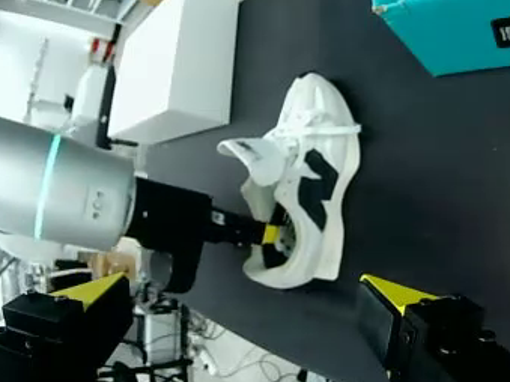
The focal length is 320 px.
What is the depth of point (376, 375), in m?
0.32
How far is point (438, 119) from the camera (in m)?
0.32
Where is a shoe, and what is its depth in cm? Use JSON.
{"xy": [301, 167], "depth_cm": 37.1}
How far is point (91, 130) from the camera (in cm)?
170.0
